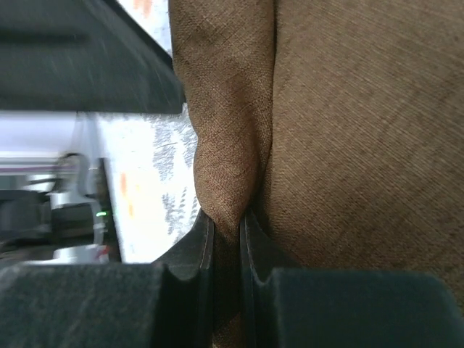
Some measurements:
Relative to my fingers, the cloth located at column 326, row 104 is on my right.
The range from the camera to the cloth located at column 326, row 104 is eleven centimetres.
